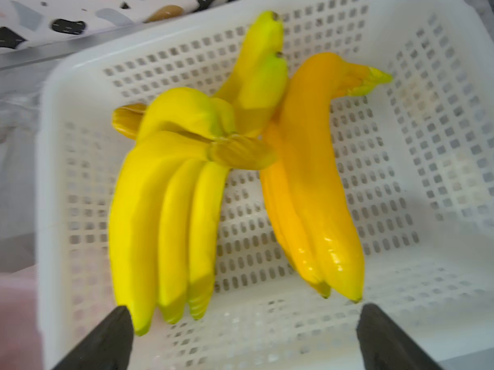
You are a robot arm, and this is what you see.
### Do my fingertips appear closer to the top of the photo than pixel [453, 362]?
Yes.

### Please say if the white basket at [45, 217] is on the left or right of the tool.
Hmm, left.

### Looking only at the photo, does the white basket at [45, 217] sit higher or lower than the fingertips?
The white basket at [45, 217] is higher in the photo.

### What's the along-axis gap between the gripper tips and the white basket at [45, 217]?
It's 102mm.

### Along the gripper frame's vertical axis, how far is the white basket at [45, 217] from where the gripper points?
Move the gripper 36mm down.

